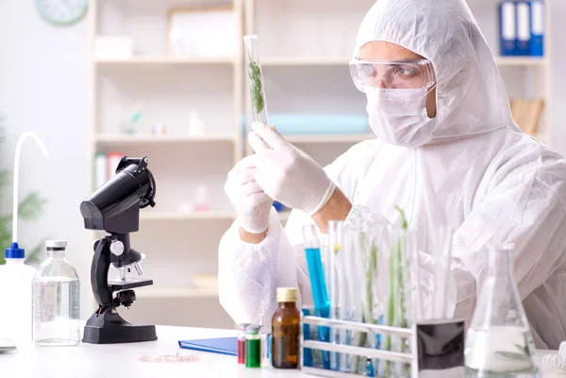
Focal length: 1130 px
width of the test tube with green plant seen at [255, 78] in scene = 0.02 m.
the test tube with blue liquid seen at [318, 283] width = 0.02 m.
the clear glass bottle seen at [56, 300] actual length = 0.16 m.
nearer the camera, the test tube with blue liquid seen at [318, 283] or the clear safety glasses seen at [392, 75] = The test tube with blue liquid.
the microscope seen at [118, 250] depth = 1.79 m.
the test tube with blue liquid seen at [318, 283] to the test tube with green plant seen at [255, 78] straight line = 0.33 m.
object length the clear safety glasses seen at [392, 75] = 0.15 m.
